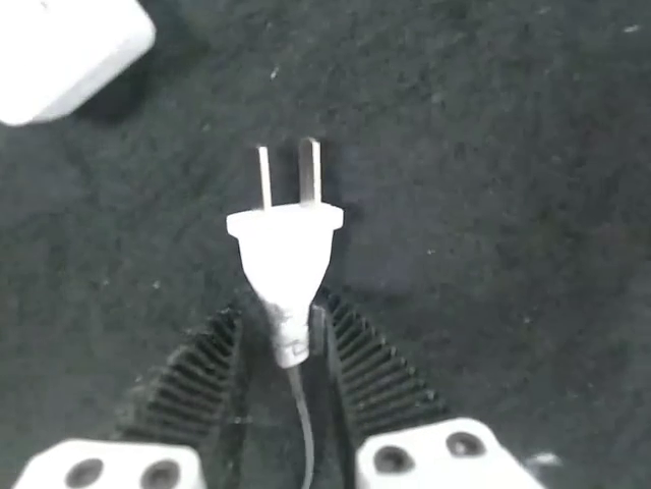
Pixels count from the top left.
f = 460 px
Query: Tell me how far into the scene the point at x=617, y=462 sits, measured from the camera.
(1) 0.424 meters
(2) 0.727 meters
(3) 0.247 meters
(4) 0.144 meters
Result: 4
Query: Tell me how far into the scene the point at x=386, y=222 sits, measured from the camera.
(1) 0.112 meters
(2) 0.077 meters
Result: 1
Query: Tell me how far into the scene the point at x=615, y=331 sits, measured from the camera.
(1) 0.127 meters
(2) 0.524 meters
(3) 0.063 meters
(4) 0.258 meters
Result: 1
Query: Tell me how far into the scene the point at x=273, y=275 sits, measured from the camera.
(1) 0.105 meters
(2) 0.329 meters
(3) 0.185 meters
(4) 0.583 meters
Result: 1
